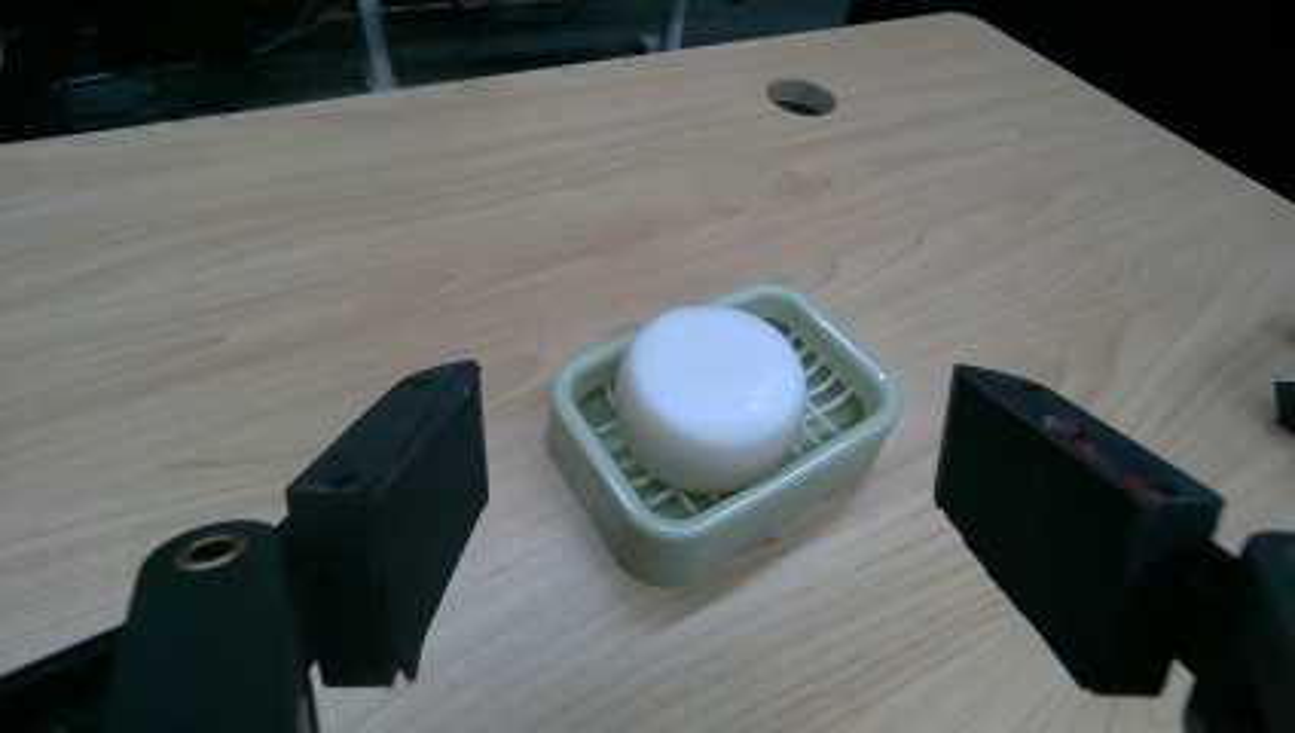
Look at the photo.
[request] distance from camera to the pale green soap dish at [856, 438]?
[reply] 24.0 cm
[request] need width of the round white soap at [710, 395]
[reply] 6.4 cm
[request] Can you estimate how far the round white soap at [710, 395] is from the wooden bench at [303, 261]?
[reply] 21.1 cm
